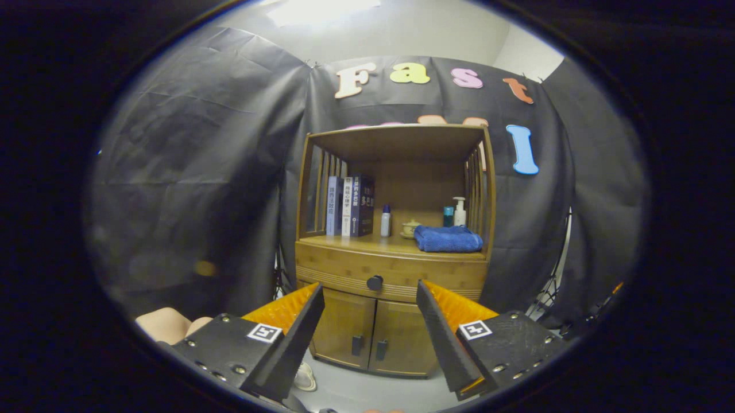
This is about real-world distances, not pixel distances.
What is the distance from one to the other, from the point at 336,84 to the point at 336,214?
1.013m

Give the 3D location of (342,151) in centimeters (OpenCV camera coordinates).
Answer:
(-11.7, -28.4, 70.2)

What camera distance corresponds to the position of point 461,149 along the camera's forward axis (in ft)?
1.885

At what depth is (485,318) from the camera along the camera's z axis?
0.077 m

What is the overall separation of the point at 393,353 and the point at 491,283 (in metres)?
0.587

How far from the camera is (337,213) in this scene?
696mm

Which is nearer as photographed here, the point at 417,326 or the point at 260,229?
the point at 417,326

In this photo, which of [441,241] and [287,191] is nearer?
[441,241]

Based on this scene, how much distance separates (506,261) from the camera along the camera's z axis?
69.0cm

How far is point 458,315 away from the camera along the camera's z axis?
8.8cm

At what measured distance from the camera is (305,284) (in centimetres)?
51.6

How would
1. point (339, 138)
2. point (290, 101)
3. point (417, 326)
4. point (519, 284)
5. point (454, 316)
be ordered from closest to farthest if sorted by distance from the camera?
point (454, 316), point (417, 326), point (339, 138), point (519, 284), point (290, 101)

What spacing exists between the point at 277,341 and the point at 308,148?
0.611 meters

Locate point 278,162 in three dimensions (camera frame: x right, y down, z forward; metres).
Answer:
(-0.461, -0.293, 0.818)

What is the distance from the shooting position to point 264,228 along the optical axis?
0.751 m

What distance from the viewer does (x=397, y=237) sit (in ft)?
2.323

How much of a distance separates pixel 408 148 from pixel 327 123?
584mm
